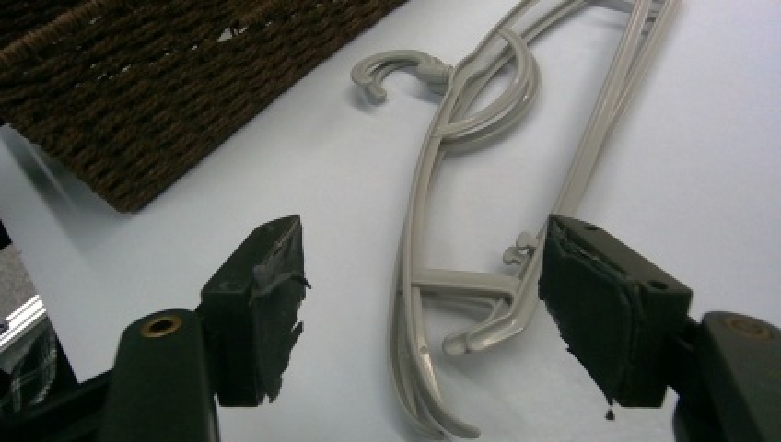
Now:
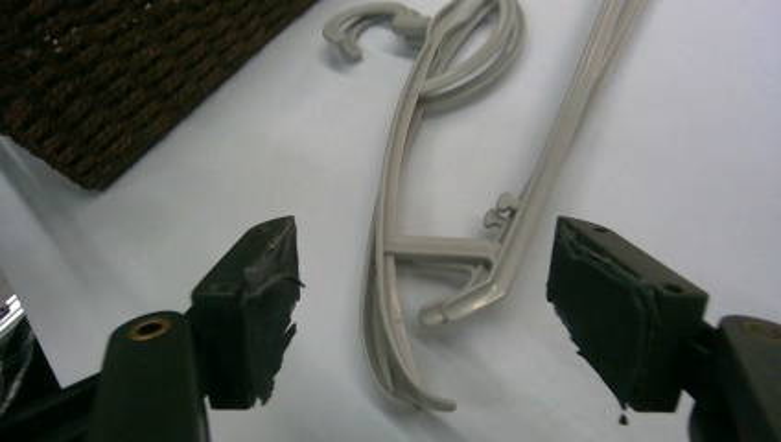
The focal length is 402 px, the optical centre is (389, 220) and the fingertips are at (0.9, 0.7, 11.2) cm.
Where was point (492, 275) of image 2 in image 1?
[513, 309]
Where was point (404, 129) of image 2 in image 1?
[429, 168]
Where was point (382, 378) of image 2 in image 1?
[407, 404]
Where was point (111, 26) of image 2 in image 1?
[161, 64]
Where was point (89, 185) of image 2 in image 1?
[123, 208]
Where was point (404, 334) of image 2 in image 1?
[428, 362]
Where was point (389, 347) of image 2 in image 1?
[416, 372]
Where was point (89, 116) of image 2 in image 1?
[131, 144]
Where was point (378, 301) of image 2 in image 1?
[406, 330]
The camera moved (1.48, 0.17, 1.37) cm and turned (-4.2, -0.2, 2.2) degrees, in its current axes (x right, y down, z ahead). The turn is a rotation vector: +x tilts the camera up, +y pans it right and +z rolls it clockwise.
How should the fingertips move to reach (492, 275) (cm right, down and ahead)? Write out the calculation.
In image 1: (513, 309)
Lens distortion: small
With the camera's turn undone = (513, 309) rotated by (4.2, 0.2, -2.2) degrees = (516, 274)
Disparity in x = 516 - 492 = 24 px
Pixels from centre = 516 - 389 = 127 px
Depth = (focal length * move right - pixels from centre * move ahead) / disparity = (402 * 1.48 - 127 * 1.37) / 24 = (594.96 - 173.99) / 24 = 420.97 / 24 = 17.5 cm
Right of the camera = (x - centre x) * depth / focal length = (492 - 389) * 17.5 / 402 = 4.5 cm
Down from the camera = (y - centre y) * depth / focal length = (275 - 220) * 17.5 / 402 = 2.4 cm
Offset = (right, down, depth) - fingertips = (4.5, 2.4, 17.5) - (0.9, 0.7, 11.2) = (3.6, 1.7, 6.3) cm
Between the fingers? no
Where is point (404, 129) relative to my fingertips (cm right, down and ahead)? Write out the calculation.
In image 1: (429, 168)
Lens distortion: small
With the camera's turn undone = (429, 168) rotated by (4.2, 0.2, -2.2) degrees = (428, 136)
Disparity in x = 428 - 404 = 24 px
Pixels from centre = 428 - 389 = 39 px
Depth = (focal length * move right - pixels from centre * move ahead) / disparity = (402 * 1.48 - 39 * 1.37) / 24 = (594.96 - 53.43) / 24 = 541.53 / 24 = 22.6 cm
Right of the camera = (x - centre x) * depth / focal length = (404 - 389) * 22.6 / 402 = 0.8 cm
Down from the camera = (y - centre y) * depth / focal length = (129 - 220) * 22.6 / 402 = -5.1 cm
Offset = (right, down, depth) - fingertips = (0.8, -5.1, 22.6) - (0.9, 0.7, 11.2) = (-0.1, -5.8, 11.4) cm
Between the fingers? no
